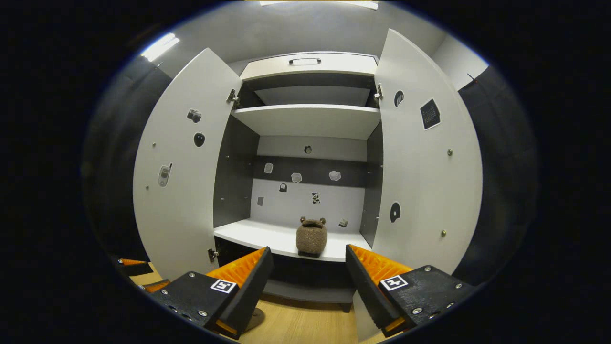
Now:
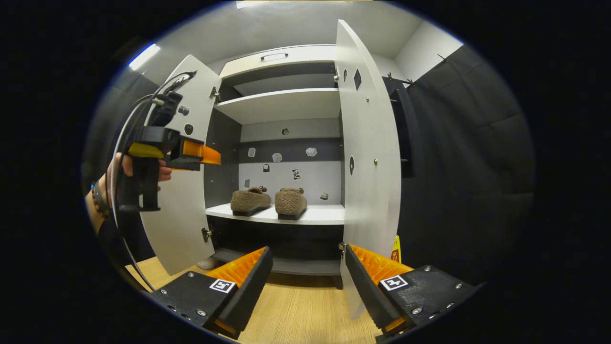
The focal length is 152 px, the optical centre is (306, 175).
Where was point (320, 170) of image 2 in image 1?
[342, 196]
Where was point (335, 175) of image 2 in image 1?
[357, 202]
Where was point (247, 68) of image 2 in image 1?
[272, 72]
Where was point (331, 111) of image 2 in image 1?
[362, 132]
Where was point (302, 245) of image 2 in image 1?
[313, 273]
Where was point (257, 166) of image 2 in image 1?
[273, 185]
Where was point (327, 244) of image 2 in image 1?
[339, 273]
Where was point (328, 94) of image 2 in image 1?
[365, 114]
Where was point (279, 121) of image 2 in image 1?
[302, 136]
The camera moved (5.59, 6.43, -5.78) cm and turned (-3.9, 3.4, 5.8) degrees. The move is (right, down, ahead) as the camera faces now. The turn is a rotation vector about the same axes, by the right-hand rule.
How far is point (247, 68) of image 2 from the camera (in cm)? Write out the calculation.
In image 1: (272, 72)
Lens distortion: too large to triangulate
Depth: about 41.5 cm
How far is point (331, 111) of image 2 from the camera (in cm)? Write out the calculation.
In image 1: (362, 132)
Lens distortion: too large to triangulate
Depth: about 58.1 cm
